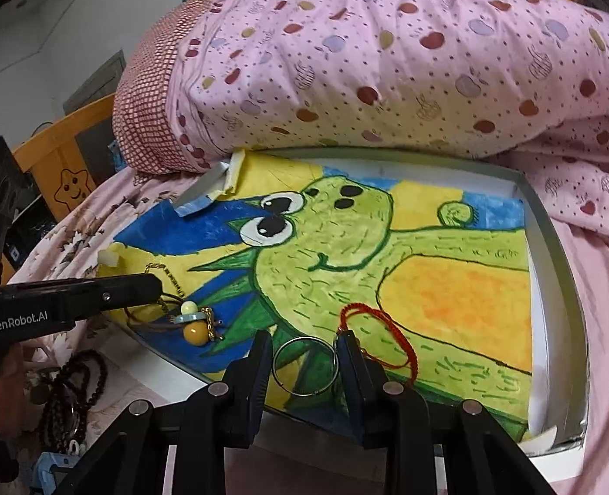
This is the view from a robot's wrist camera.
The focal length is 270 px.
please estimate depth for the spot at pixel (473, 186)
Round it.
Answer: 22 centimeters
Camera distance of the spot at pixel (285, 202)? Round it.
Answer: 28 centimeters
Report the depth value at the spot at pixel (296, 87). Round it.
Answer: 21 centimeters
